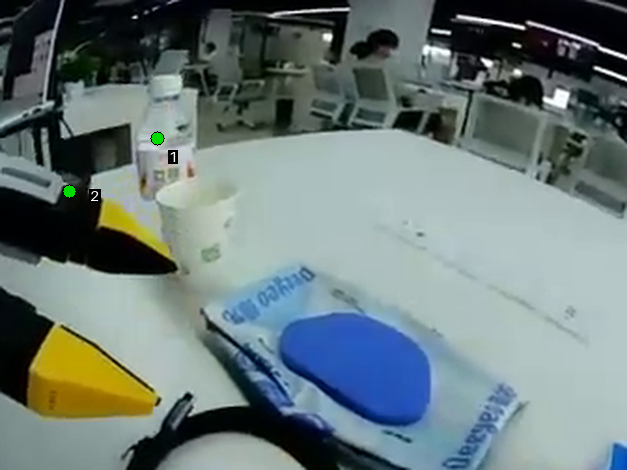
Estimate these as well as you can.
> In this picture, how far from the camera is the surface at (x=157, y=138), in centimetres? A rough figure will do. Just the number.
34
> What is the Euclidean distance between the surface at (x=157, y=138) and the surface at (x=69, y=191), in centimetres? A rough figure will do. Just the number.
19
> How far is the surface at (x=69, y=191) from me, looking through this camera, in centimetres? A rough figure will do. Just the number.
17
